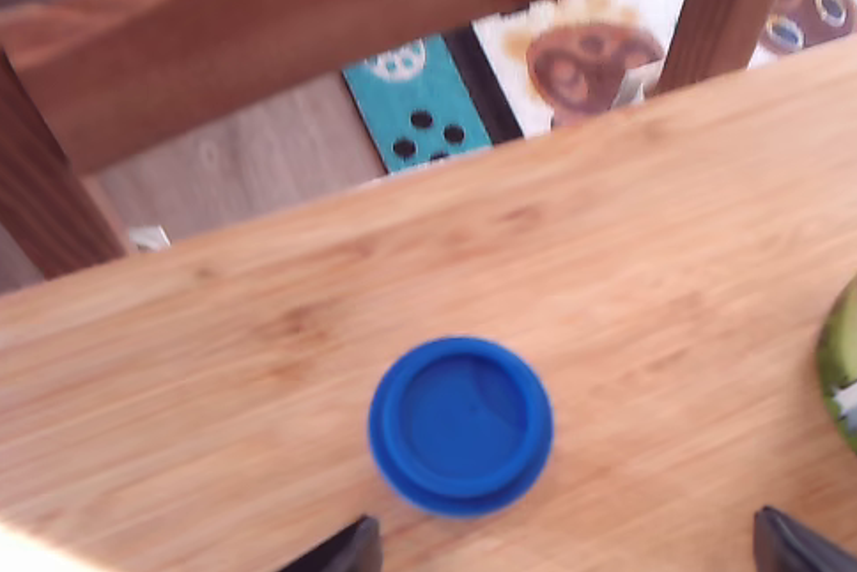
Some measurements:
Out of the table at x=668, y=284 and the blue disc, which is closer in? In this photo, of the table and the blue disc, the one closer to the camera is the blue disc.
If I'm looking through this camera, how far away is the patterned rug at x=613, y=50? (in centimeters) In camera coordinates, the patterned rug has a depth of 113.3 centimetres.
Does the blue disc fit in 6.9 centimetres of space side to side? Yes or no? Yes.
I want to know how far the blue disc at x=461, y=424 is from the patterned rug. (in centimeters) The actual distance between the blue disc and the patterned rug is close to 107.5 centimetres.
